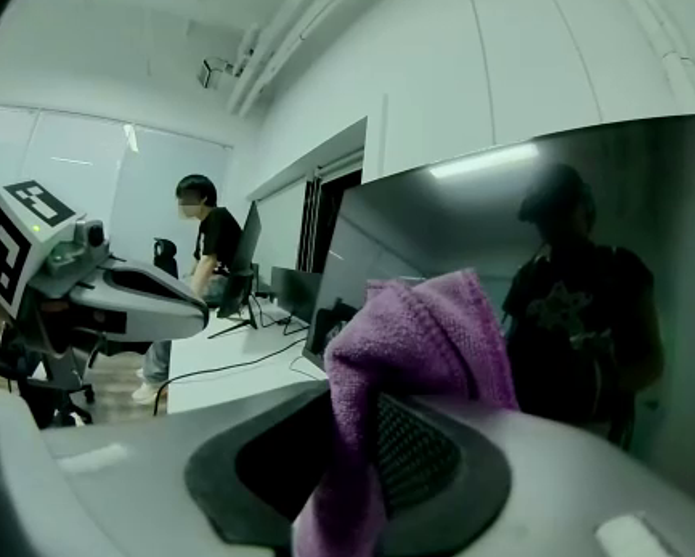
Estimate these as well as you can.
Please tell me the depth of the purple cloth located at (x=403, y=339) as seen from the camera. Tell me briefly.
89 mm or so.
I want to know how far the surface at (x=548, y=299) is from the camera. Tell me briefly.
That's 188 mm.
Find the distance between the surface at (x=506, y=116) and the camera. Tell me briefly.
That's 556 mm.
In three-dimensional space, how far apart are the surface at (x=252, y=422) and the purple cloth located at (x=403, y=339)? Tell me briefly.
Roughly 59 mm.
